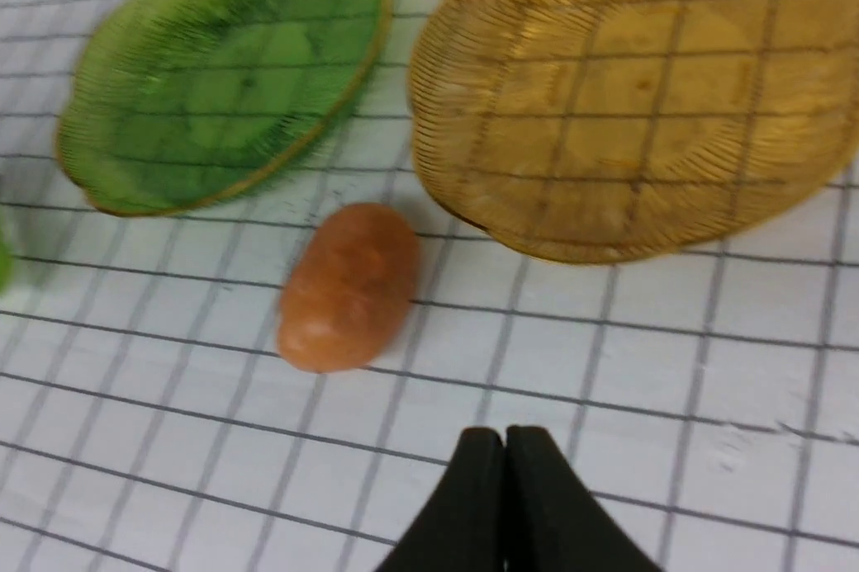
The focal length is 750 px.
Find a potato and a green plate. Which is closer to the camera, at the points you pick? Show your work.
Potato: pixel (351, 284), depth ≈ 35.8 cm
Green plate: pixel (226, 63), depth ≈ 53.5 cm
Comparison: 35.8 < 53.5
Answer: potato
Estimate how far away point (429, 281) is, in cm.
40.4
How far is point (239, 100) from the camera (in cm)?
51.4
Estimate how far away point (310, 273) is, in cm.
36.5
